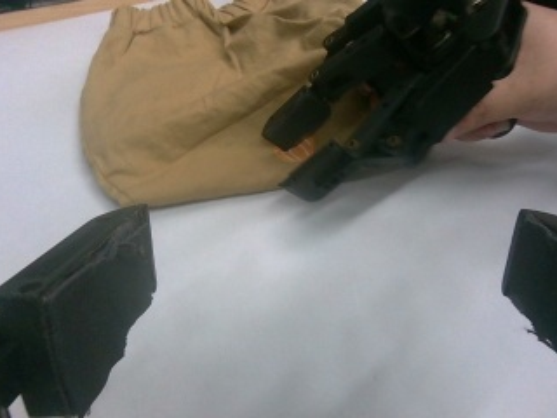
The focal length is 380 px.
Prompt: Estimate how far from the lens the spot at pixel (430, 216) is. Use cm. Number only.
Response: 22.6

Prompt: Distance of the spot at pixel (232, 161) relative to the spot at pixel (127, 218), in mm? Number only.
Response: 163

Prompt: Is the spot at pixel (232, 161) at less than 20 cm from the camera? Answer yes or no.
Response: no

